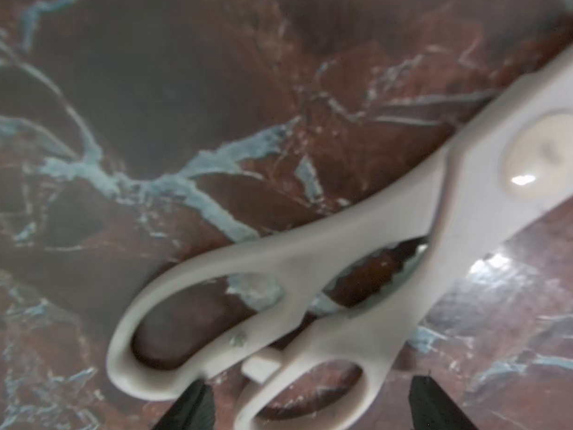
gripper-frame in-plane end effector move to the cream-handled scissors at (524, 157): Right 41 mm, up 70 mm
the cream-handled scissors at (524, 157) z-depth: 61 mm
